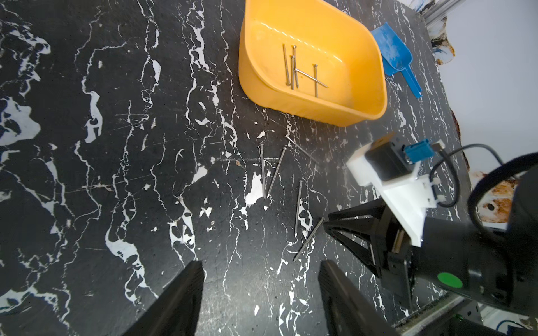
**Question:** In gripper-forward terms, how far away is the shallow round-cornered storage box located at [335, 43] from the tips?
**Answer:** 13 in or so.

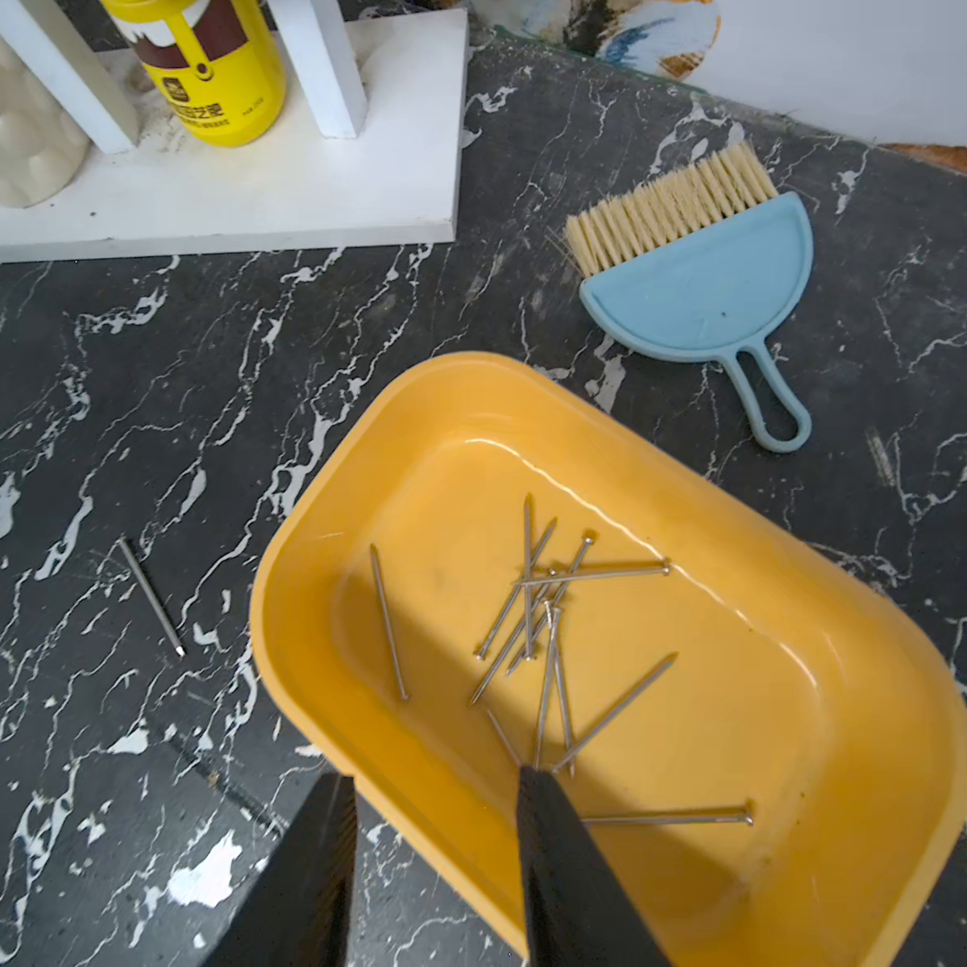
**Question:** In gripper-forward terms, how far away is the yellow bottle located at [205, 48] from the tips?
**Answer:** 12 in or so.

